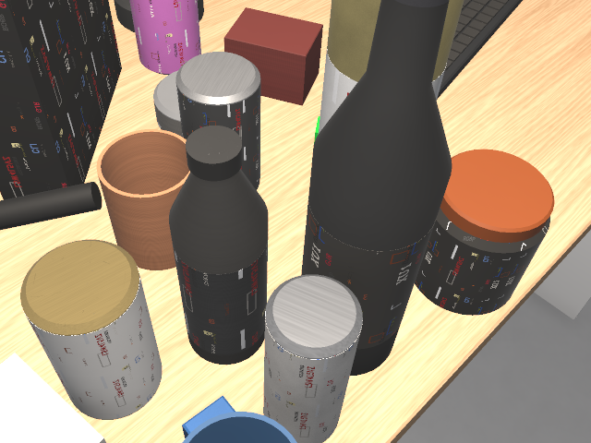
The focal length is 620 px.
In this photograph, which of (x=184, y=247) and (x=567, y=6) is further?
(x=567, y=6)

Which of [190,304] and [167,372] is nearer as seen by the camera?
[190,304]

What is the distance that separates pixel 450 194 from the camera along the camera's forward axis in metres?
0.433

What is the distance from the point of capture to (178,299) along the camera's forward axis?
19.37 inches

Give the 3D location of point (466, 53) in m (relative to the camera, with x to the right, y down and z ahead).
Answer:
(0.195, -0.192, 0.706)

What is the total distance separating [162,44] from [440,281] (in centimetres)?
37.7

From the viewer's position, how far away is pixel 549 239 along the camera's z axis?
550 mm

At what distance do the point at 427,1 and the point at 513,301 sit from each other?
32.1 centimetres

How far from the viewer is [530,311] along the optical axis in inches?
62.91

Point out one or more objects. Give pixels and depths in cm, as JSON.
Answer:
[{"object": "jar", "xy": [485, 232], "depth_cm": 41.9}, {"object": "box", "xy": [278, 52], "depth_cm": 61.3}]

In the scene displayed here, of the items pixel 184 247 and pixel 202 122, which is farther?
pixel 202 122

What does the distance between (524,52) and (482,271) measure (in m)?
0.401

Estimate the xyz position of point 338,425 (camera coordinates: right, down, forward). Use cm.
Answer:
(3.0, 14.1, 43.2)

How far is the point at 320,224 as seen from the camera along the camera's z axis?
351 millimetres

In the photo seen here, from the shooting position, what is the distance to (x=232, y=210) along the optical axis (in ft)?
1.137

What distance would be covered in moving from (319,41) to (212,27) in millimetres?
162

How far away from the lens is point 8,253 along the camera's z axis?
1.684ft

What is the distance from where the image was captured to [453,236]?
434mm
